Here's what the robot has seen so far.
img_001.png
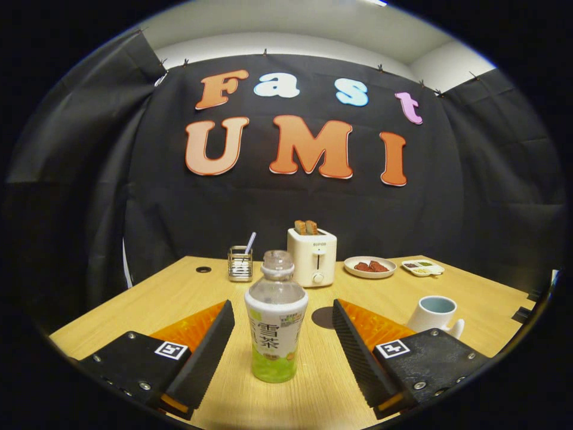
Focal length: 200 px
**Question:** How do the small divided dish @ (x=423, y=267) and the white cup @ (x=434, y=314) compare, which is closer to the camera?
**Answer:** The white cup.

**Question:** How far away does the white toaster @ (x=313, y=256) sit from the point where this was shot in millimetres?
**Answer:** ~472 mm.

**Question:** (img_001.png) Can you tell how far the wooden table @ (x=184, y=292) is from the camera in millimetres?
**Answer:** ~372 mm.

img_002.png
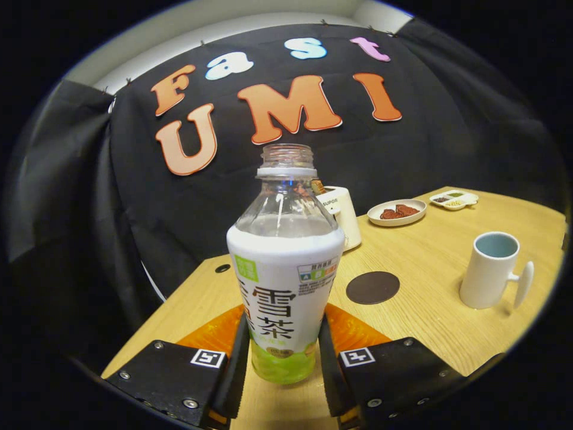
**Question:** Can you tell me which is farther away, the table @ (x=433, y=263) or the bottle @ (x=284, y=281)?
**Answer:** The table.

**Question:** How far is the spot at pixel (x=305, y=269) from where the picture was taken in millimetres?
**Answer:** ~76 mm.

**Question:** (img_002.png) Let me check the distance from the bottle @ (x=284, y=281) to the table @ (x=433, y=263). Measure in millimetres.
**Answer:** ~294 mm.

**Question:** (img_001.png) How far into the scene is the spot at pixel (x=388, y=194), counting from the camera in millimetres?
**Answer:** ~760 mm.

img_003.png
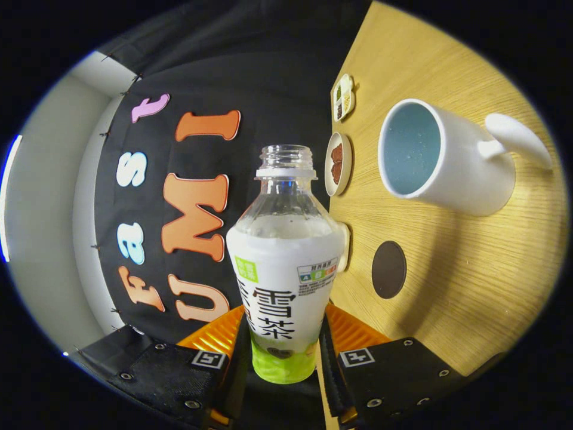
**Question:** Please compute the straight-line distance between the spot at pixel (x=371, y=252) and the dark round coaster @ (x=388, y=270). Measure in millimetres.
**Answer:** ~71 mm.

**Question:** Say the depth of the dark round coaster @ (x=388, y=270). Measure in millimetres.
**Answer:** ~236 mm.

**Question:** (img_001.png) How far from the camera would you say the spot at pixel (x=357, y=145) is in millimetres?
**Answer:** ~745 mm.

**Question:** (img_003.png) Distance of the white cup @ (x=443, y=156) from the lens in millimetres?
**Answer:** ~66 mm.

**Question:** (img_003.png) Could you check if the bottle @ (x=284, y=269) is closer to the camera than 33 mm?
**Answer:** No.

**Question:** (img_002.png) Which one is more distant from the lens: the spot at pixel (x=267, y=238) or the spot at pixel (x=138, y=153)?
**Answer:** The spot at pixel (x=138, y=153).

